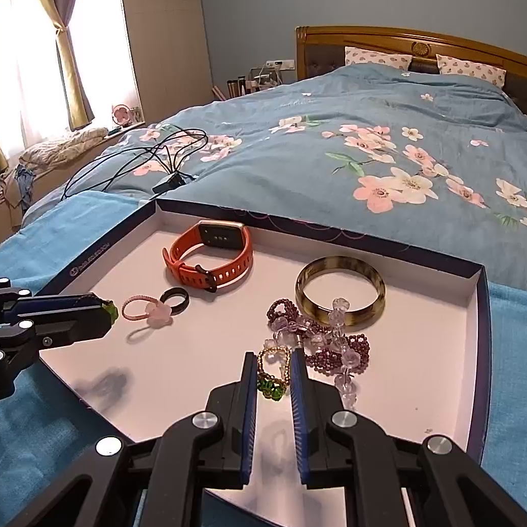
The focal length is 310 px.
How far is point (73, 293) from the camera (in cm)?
22.5
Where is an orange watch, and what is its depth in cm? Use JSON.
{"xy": [223, 234], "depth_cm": 25.0}
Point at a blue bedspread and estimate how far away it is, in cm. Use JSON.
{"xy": [467, 177], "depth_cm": 56.0}
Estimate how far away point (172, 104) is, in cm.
218.5
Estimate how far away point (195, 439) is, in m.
0.071
